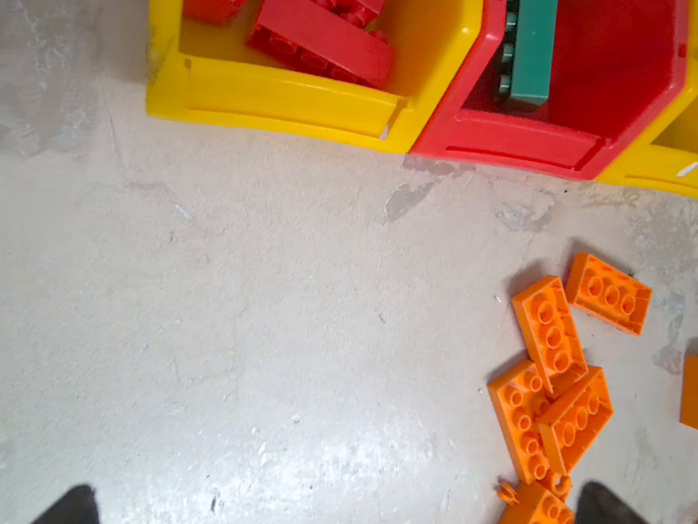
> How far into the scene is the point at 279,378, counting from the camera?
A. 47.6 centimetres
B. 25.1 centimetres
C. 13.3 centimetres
B
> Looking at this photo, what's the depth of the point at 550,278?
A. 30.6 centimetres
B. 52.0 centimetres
A
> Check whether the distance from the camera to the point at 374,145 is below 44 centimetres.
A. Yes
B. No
A
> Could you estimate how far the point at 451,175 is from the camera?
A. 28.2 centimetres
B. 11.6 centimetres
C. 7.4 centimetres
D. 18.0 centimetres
A
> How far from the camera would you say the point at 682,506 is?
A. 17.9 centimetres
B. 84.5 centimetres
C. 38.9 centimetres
C
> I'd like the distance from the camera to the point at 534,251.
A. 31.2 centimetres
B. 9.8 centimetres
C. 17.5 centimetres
A
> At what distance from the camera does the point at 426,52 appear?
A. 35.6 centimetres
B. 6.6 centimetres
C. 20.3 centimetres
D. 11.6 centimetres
C
